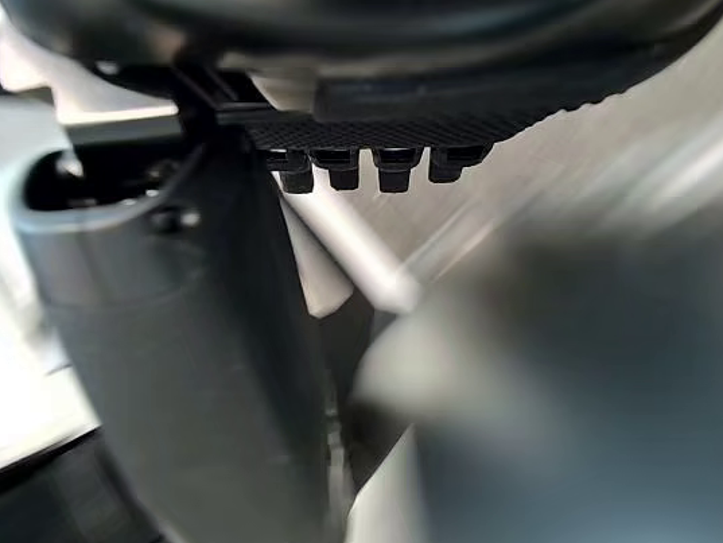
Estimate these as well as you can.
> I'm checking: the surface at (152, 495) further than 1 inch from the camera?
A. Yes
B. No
A
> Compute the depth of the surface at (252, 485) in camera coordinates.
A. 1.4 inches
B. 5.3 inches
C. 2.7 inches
C
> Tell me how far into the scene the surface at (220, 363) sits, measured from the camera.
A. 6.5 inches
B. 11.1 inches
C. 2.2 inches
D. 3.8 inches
C
